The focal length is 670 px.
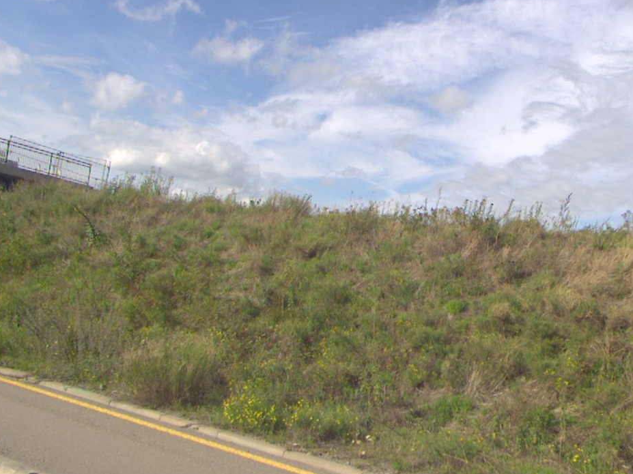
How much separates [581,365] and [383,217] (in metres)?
9.25

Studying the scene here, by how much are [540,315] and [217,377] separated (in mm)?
5277

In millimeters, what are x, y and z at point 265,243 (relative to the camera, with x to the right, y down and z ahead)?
(-1256, 179, 17628)

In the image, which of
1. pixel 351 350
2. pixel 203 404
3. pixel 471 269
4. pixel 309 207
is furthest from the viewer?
pixel 309 207

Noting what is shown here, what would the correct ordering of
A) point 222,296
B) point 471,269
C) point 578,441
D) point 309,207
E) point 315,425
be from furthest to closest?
point 309,207 > point 222,296 > point 471,269 > point 578,441 > point 315,425

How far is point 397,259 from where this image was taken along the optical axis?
15321mm

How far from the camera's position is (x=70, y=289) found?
17.1 meters

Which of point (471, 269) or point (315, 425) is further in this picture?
point (471, 269)

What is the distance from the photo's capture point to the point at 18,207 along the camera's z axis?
27.3 meters

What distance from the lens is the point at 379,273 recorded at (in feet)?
46.8

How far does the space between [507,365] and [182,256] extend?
456 inches

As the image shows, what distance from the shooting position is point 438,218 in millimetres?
17253

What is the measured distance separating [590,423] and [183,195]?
70.9 feet

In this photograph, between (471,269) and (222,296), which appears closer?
(471,269)

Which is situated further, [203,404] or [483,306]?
[483,306]

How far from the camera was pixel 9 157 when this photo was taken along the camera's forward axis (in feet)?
137

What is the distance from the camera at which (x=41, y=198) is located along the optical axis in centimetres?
2838

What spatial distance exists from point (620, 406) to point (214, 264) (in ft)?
37.1

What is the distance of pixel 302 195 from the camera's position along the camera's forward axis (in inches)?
807

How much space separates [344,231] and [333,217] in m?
1.98

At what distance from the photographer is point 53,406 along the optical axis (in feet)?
27.2

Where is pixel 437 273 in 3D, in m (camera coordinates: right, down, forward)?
(2.54, 0.73, 13.91)

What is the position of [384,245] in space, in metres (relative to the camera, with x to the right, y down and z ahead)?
(1.65, 0.18, 16.35)
